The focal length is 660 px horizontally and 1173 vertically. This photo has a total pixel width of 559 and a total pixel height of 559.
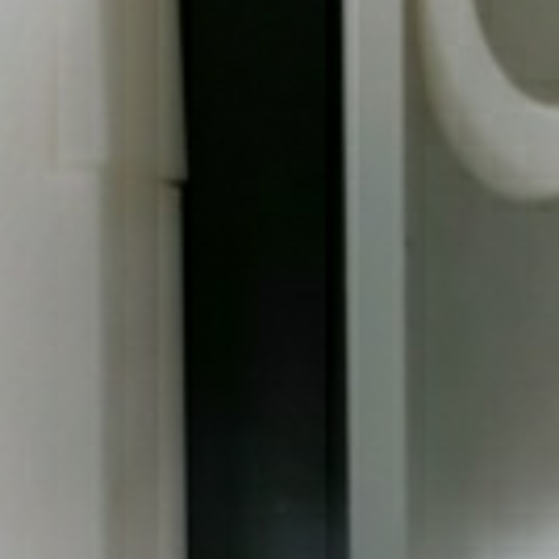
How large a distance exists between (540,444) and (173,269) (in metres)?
0.057

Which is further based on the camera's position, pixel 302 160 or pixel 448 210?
pixel 302 160

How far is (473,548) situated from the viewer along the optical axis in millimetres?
81

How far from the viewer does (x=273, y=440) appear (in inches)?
4.22

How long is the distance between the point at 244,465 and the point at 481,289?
1.77 inches

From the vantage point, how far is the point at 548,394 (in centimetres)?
7.9

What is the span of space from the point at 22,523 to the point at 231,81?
4.8 cm

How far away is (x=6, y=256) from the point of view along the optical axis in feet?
0.269

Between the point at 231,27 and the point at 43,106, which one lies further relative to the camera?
the point at 231,27

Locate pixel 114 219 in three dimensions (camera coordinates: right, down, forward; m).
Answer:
(-0.021, -0.004, 0.086)

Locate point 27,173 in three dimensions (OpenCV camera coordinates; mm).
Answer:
(-30, -7, 82)

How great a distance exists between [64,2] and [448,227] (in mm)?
48

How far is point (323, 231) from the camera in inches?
4.13

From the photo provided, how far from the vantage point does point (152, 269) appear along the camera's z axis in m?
0.097

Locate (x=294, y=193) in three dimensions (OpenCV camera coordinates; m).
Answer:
(0.002, -0.008, 0.106)

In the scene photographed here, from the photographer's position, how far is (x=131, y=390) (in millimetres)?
89

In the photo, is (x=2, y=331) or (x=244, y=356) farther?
(x=244, y=356)

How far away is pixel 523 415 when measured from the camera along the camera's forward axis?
0.261 feet

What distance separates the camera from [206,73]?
0.352 feet

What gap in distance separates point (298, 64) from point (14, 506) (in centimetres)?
5.4

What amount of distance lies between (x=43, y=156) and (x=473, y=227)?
52mm
